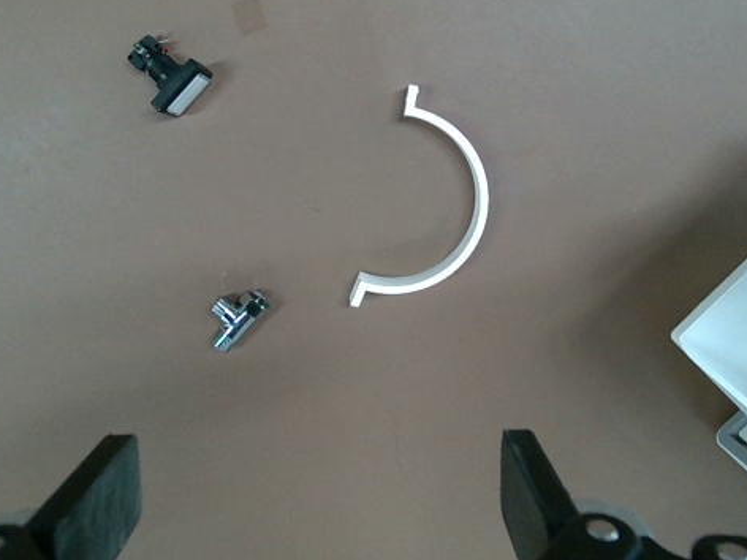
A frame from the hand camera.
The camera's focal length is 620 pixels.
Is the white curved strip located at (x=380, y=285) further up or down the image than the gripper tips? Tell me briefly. The white curved strip located at (x=380, y=285) is further up in the image.
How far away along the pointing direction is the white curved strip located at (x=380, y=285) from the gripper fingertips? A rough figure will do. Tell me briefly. 0.36m more.
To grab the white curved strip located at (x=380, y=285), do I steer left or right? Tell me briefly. My answer: right.
